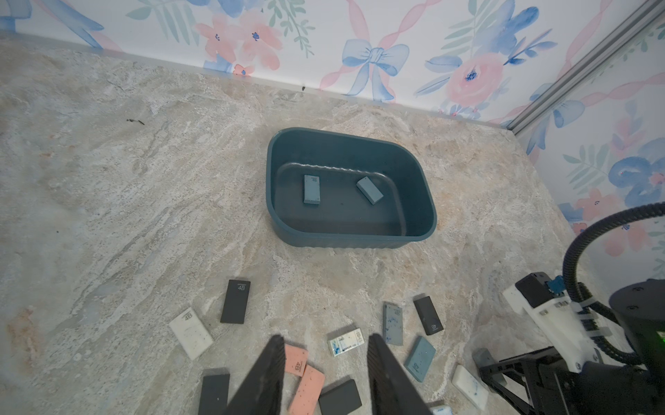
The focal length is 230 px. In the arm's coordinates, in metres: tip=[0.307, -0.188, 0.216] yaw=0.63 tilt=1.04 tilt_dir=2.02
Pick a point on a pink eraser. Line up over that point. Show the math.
Pink eraser: at (296, 355)
Where the gripper would land: (276, 355)
Error right in the picture ≈ 0.022 m
Error up in the picture ≈ -0.001 m
Picture right, in the arm's axes = (cos(yaw), sin(yaw)) = (cos(0.63), sin(0.63)) = (0.808, 0.589)
Picture up, in the arm's axes = (-sin(yaw), cos(yaw)) = (-0.589, 0.808)
Move = error right * picture right + error up * picture up = 0.022 * (0.808, 0.589) + (-0.001) * (-0.589, 0.808) = (0.018, 0.012) m
New position = tip + move = (0.307, -0.188) + (0.018, 0.012) = (0.325, -0.176) m
Length of the move = sqrt(0.018^2 + 0.012^2) = 0.022 m
Lined up already (within 0.02 m)? 0.022 >= 0.02, so no
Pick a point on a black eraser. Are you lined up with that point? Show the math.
Black eraser: at (234, 309)
Where the gripper would land: (276, 355)
Error right in the picture ≈ -0.052 m
Error up in the picture ≈ 0.042 m
Picture right, in the arm's axes = (cos(yaw), sin(yaw)) = (cos(0.63), sin(0.63)) = (0.808, 0.589)
Picture up, in the arm's axes = (-sin(yaw), cos(yaw)) = (-0.589, 0.808)
Move = error right * picture right + error up * picture up = -0.052 * (0.808, 0.589) + 0.042 * (-0.589, 0.808) = (-0.067, 0.003) m
New position = tip + move = (0.307, -0.188) + (-0.067, 0.003) = (0.240, -0.185) m
Length of the move = sqrt((-0.067)^2 + 0.003^2) = 0.067 m
Lined up (within 0.02 m)? 0.067 >= 0.02, so no
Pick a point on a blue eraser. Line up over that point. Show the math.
Blue eraser: at (372, 193)
Where the gripper would land: (276, 355)
Error right in the picture ≈ 0.134 m
Error up in the picture ≈ 0.220 m
Picture right, in the arm's axes = (cos(yaw), sin(yaw)) = (cos(0.63), sin(0.63)) = (0.808, 0.589)
Picture up, in the arm's axes = (-sin(yaw), cos(yaw)) = (-0.589, 0.808)
Move = error right * picture right + error up * picture up = 0.134 * (0.808, 0.589) + 0.220 * (-0.589, 0.808) = (-0.021, 0.257) m
New position = tip + move = (0.307, -0.188) + (-0.021, 0.257) = (0.286, 0.069) m
Length of the move = sqrt((-0.021)^2 + 0.257^2) = 0.258 m
Lined up already (within 0.02 m)? 0.258 >= 0.02, so no
